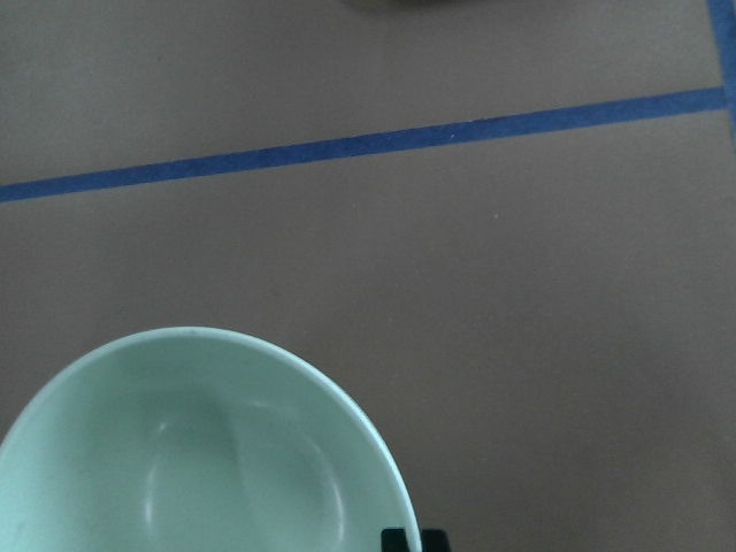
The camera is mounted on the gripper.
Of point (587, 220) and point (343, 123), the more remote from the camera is point (343, 123).
